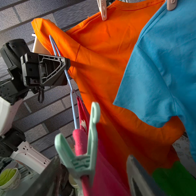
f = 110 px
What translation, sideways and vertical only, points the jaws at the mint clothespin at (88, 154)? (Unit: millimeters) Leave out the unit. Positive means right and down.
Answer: (-4, -8)
